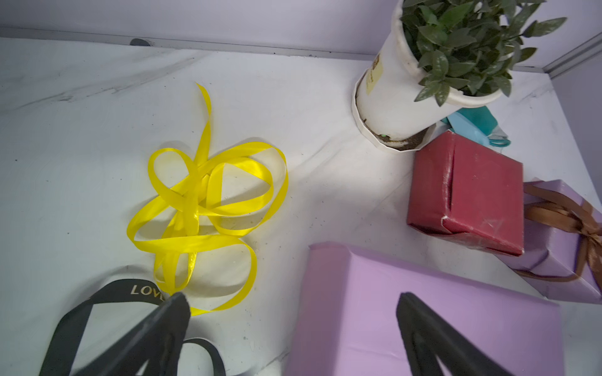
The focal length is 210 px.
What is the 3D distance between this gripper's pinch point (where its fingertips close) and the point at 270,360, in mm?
236

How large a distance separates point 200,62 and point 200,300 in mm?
336

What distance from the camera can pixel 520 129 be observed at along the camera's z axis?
466mm

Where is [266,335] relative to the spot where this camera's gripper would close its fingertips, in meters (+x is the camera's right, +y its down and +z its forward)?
(-0.039, 0.132, 0.178)

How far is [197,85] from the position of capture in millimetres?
334

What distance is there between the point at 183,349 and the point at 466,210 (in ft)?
1.311

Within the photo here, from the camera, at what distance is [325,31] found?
385mm

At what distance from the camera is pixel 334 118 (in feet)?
1.216

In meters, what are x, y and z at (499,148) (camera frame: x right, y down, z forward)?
(0.426, -0.073, 0.439)

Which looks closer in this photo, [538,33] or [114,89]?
[538,33]

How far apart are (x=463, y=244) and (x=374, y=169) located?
0.171 meters

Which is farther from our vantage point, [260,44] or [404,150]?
[260,44]

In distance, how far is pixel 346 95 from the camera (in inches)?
15.26

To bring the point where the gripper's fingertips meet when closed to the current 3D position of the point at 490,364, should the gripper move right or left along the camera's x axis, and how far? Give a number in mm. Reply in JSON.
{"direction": "right", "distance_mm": 57}

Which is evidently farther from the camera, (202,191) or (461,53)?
(202,191)

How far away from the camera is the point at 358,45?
420mm

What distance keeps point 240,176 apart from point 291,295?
17.5cm

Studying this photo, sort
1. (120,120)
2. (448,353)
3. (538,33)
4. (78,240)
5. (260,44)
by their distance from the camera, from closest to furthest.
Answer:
(448,353), (538,33), (78,240), (120,120), (260,44)

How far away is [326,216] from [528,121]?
53.4 centimetres

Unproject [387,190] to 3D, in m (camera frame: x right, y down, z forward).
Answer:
(0.155, 0.008, 0.359)

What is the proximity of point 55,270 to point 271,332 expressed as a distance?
26.5 centimetres

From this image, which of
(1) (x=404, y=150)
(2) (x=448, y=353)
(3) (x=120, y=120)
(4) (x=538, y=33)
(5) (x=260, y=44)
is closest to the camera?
(2) (x=448, y=353)

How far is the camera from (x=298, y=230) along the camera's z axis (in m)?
0.314

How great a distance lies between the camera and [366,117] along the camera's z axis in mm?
364

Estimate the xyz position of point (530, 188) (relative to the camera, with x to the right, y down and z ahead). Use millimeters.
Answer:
(400, 5, 359)

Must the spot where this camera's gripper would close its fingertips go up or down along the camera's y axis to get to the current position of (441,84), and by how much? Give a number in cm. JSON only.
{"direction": "up", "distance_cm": 14.8}

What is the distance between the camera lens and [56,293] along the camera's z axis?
0.241 metres
